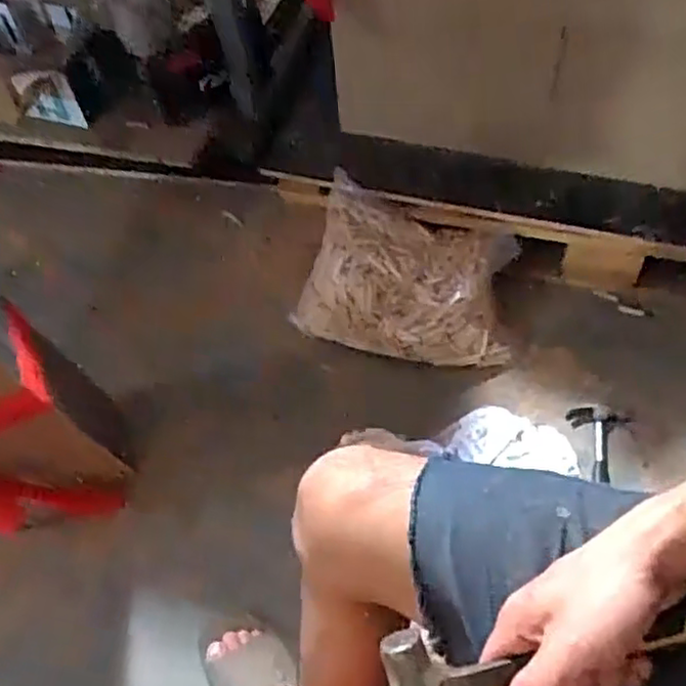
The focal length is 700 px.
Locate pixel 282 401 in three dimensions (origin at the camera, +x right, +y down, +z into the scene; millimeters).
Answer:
(-99, 96, 1134)

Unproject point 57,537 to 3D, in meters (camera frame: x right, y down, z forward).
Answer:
(-0.376, 0.256, 0.919)

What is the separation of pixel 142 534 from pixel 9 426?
261 mm

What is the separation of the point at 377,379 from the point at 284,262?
278 millimetres

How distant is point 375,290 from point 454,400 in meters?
0.226

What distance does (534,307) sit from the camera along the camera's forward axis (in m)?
1.129

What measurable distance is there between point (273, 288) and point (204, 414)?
282 mm

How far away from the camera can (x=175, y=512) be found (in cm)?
102.6

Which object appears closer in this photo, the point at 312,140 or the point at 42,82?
the point at 42,82

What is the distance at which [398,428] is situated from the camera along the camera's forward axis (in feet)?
3.750

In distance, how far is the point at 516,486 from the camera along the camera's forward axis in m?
0.498

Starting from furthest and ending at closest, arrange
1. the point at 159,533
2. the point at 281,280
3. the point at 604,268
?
the point at 281,280 > the point at 604,268 > the point at 159,533

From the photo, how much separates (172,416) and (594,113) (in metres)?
0.773

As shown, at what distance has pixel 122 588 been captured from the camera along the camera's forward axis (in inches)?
38.15

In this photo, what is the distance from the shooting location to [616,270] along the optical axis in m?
1.095

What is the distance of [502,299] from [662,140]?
32.6cm

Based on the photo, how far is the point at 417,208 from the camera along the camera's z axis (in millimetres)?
1138

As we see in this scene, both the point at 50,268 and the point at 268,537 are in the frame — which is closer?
the point at 268,537

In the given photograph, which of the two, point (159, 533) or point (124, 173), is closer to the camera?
point (159, 533)

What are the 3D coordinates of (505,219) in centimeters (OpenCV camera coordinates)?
(25.8, -19.6, 110.8)

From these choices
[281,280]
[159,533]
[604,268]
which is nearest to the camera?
[159,533]

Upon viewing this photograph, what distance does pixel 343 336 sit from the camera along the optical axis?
1118 millimetres

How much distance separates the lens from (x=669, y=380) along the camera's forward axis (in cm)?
112.2
